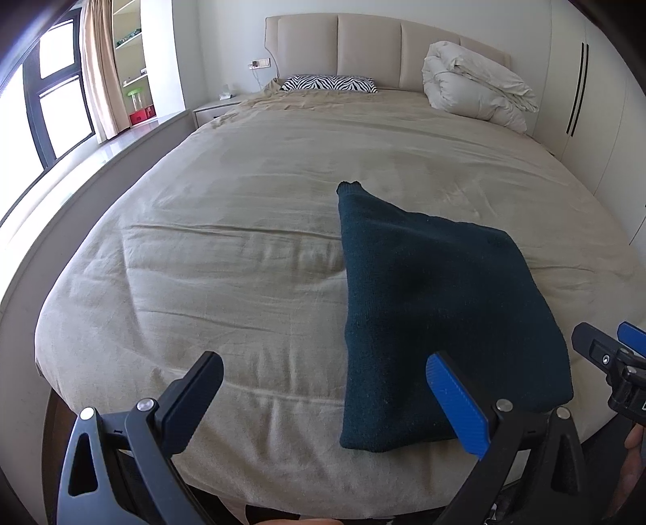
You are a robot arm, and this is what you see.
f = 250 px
Checking: how far is the spot at pixel [254, 188] from the bed at [242, 242], in centimeters? Roughly is fine.
~13 cm
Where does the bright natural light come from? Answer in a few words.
From the left side
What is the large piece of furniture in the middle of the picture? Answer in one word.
Bed
Range to the bed at [242, 242], in centimeters? Roughly is fine.
The depth is 30 cm.
From where this photo was taken, how far away is the spot at pixel [310, 131], in centimeters? Roughly is fine.
It's about 59 cm away.
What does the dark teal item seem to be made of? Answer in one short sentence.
It seems to be made of soft, thick fabric.
